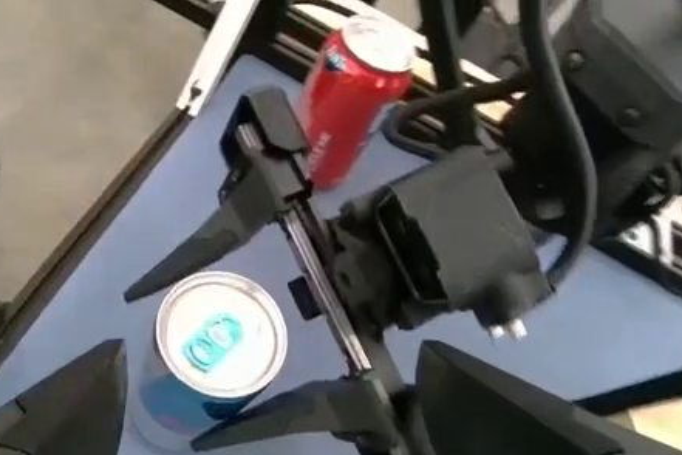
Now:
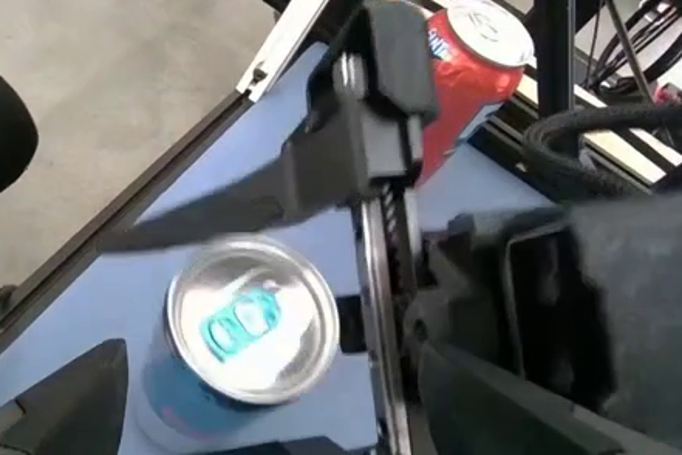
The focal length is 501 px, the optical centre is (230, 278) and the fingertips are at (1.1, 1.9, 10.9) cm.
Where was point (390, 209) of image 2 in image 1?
[302, 214]
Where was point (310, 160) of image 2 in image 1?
[242, 199]
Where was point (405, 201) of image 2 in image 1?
[310, 206]
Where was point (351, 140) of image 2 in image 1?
[264, 177]
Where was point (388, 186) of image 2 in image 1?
[297, 200]
